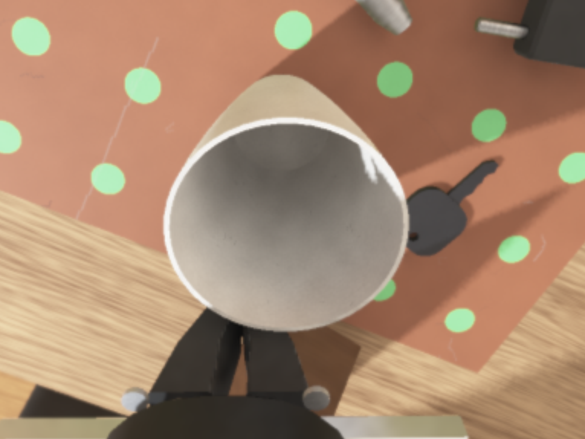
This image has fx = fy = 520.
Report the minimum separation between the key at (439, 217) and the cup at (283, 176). 4 centimetres
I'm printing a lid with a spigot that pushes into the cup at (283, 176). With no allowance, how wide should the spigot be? 5 centimetres
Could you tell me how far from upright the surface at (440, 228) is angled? 90°
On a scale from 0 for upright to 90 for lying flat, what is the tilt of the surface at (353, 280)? 4°
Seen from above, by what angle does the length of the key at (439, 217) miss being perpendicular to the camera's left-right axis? 46°
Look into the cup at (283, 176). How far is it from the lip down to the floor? 7 centimetres
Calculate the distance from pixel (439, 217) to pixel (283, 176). 6 centimetres
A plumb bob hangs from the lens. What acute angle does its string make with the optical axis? 29°
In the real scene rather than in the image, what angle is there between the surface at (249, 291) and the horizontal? 85°
